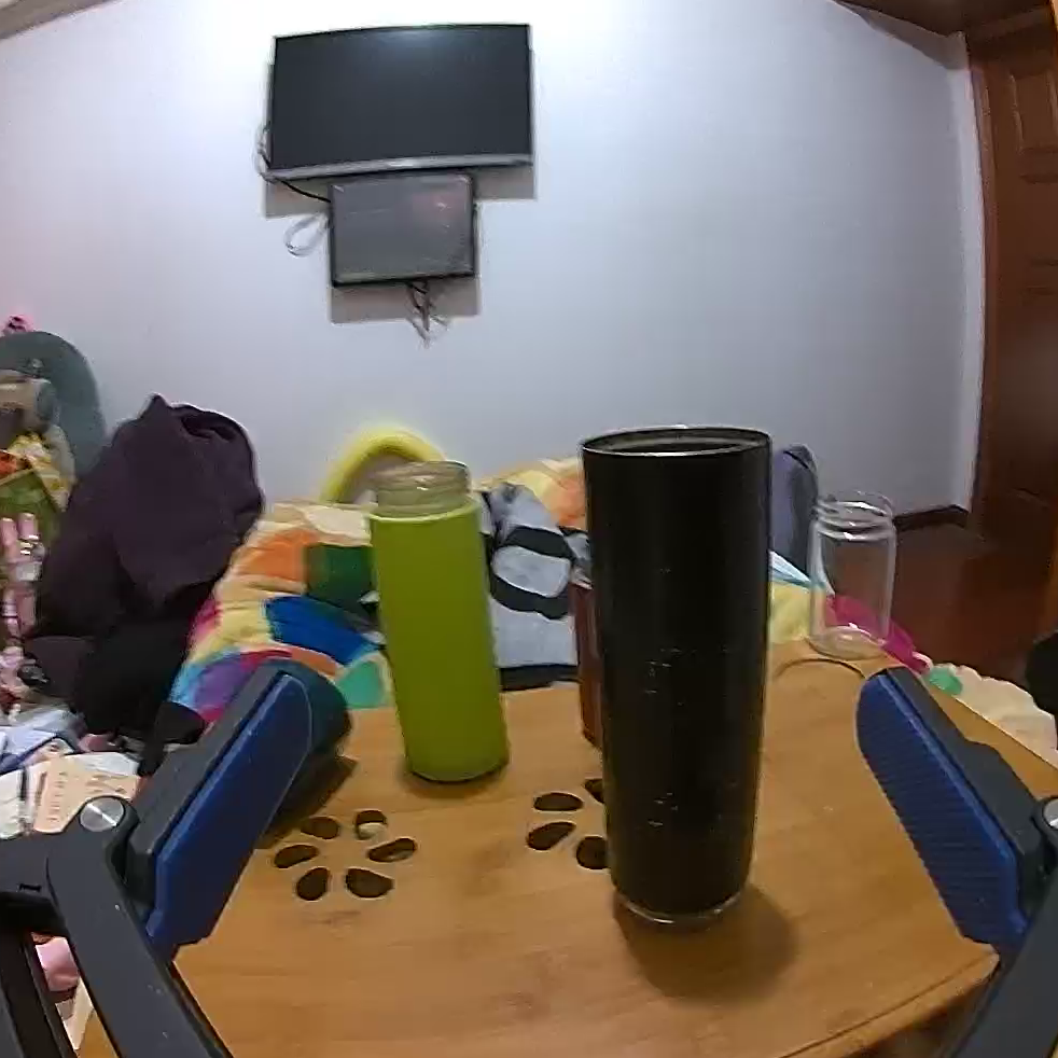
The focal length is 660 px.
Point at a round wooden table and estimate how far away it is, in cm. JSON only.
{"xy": [478, 997], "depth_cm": 20.4}
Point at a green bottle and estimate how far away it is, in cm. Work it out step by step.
Location: (437, 618)
Edges: (381, 630), (490, 616)
Apparent size = √((490 - 381)² + (630 - 616)²) = 110 px
Actual size ≈ 6.1 cm
Depth = focal length × actual size / apparent size = 660 × 6.1 / 110 = 36.6 cm
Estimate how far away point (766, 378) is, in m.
2.08
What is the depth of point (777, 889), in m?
0.26
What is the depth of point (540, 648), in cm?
58.8
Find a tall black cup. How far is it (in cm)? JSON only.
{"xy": [678, 672], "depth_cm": 20.5}
